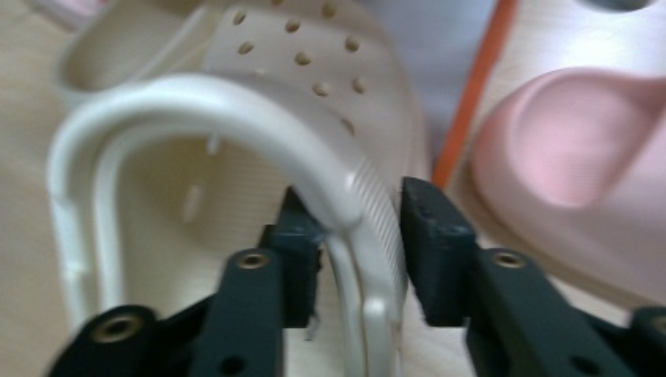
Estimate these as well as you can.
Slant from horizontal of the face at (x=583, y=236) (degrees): 69°
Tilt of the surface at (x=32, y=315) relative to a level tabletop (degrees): 0°
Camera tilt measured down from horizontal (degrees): 60°
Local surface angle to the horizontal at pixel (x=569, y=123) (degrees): 24°
